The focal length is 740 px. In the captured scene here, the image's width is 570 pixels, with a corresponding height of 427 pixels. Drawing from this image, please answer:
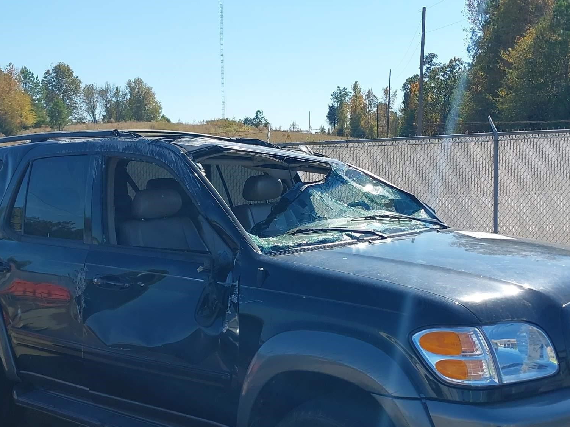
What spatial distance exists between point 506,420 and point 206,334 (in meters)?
1.53

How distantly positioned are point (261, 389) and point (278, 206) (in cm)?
119

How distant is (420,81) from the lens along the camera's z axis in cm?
3747

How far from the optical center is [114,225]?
4375 millimetres

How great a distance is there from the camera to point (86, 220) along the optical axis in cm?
447

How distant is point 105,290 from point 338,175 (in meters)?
1.62

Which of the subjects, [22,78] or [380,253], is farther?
[22,78]

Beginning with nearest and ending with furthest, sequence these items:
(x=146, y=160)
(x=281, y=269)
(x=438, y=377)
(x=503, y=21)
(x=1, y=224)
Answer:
(x=438, y=377)
(x=281, y=269)
(x=146, y=160)
(x=1, y=224)
(x=503, y=21)

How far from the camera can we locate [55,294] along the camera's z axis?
4497mm

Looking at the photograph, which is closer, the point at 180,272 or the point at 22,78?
the point at 180,272

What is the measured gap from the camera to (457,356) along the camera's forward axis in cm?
286

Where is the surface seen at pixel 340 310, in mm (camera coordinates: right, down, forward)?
(239, 418, 3136)

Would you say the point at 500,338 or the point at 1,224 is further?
the point at 1,224

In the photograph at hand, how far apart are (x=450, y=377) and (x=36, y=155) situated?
3.31 metres

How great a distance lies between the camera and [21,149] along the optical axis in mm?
5183

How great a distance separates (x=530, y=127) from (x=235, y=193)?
46.8 meters

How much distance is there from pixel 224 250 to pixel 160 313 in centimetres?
52

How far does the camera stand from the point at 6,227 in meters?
5.02

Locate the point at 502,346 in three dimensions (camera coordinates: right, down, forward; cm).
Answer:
(87, 53, 290)

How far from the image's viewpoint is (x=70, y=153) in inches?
187

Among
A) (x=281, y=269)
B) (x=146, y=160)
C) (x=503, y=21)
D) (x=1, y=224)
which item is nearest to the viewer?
(x=281, y=269)

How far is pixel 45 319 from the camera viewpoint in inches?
180

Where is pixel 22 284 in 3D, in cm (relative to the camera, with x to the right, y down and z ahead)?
(-166, 45, 476)
